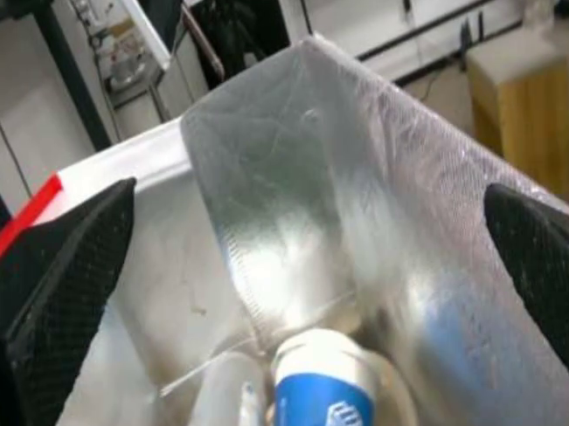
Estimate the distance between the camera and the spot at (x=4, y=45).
The spot at (x=4, y=45) sits about 1.03 meters away.

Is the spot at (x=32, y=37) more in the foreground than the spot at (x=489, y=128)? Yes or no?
yes

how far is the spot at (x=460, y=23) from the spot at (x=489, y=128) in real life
Looks like 1.22 meters.

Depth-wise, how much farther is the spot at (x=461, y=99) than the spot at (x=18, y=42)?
1.33 meters behind.

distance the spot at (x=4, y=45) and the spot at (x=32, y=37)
Estimated: 0.13 meters.

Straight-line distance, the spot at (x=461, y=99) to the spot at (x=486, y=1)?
0.65 meters or so.

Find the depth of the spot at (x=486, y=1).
It's about 2.67 meters away.

